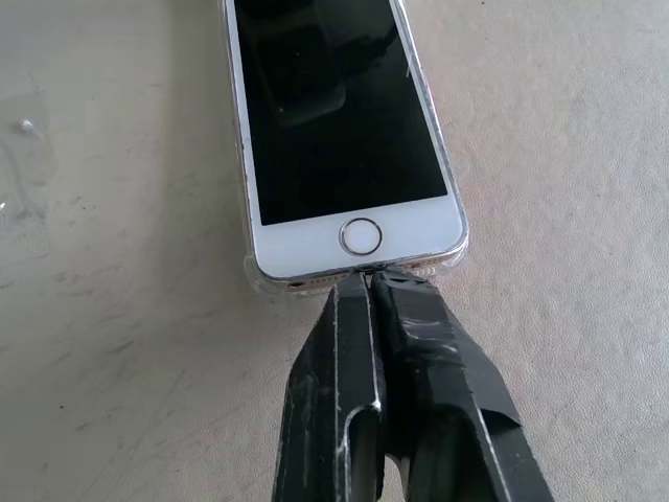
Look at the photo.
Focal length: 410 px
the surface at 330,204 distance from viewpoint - 4.3 inches.
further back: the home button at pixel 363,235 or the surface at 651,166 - The surface at 651,166.
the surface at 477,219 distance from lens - 4.8 inches.
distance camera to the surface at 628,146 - 5.2 inches.
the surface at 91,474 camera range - 4.1 inches.
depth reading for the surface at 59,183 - 5.1 inches.
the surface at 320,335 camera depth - 2.8 inches.
